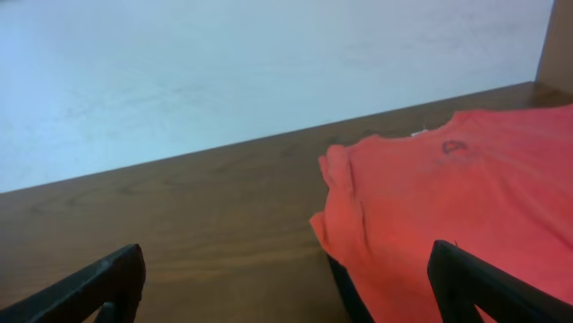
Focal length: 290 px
Moving straight along its axis, the tool tip reaches the level of the T-shirt at [466, 184] after 267 mm.
For the fingers to line up with the T-shirt at [466, 184], the hand should shift 242 mm to the right.
